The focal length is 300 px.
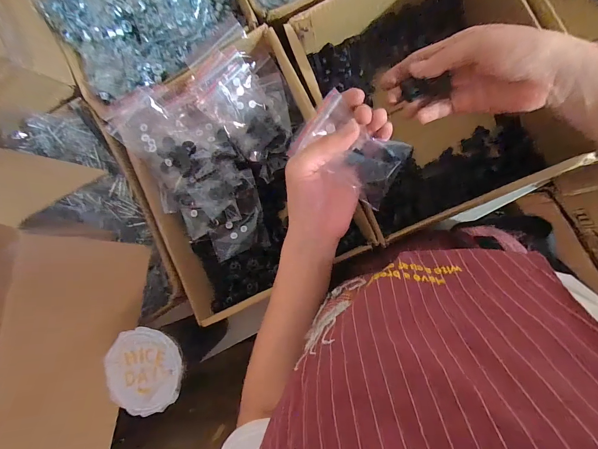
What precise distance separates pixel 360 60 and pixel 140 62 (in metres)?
0.32

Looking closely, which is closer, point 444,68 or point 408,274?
point 408,274

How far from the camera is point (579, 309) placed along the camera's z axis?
17.7 cm

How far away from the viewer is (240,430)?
310 mm

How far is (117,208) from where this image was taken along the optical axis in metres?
0.43

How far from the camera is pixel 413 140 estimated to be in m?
0.45

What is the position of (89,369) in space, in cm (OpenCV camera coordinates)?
(-28.6, 19.8, 40.5)

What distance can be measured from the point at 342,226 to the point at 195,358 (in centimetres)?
32.8

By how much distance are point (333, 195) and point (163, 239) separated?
23.9 cm

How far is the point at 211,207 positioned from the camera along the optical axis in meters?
0.41

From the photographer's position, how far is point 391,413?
20.2 cm

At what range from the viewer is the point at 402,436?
191 mm

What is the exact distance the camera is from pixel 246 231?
44.3 centimetres

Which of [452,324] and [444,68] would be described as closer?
[452,324]

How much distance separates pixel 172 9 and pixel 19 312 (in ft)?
1.33

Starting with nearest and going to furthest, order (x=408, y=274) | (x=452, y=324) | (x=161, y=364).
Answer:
(x=452, y=324) → (x=408, y=274) → (x=161, y=364)

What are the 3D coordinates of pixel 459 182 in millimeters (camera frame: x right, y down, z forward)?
(231, -60, 427)

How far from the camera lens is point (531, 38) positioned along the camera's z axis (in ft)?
0.78

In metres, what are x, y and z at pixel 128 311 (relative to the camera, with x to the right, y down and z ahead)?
(-0.274, 0.140, 0.475)

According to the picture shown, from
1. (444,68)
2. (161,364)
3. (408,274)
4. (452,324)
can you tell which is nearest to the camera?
(452,324)

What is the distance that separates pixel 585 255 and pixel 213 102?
90.0 centimetres

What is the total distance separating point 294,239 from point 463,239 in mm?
202

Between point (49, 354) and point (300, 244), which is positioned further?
point (49, 354)
